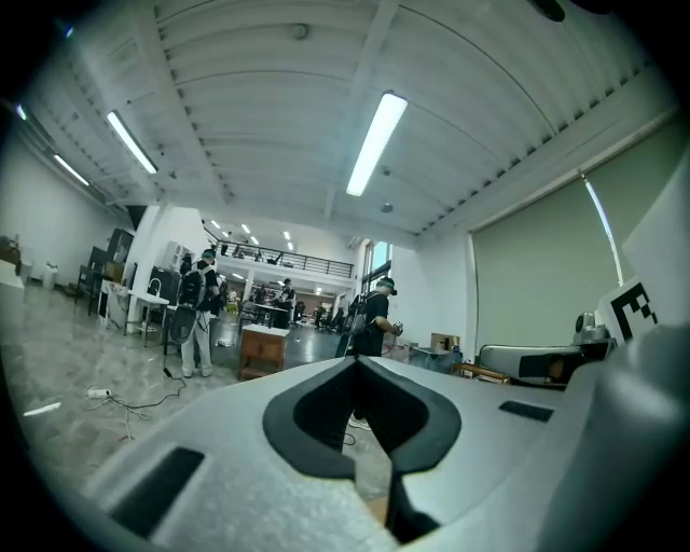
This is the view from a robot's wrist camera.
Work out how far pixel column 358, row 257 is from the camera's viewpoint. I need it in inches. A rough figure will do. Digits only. 209
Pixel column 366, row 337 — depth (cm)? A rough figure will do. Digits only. 158
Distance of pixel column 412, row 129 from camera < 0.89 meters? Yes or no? No.
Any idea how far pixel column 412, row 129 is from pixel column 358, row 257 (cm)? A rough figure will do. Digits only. 420
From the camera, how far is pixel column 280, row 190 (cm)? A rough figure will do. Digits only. 226
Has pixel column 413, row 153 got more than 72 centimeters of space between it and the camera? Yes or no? Yes.
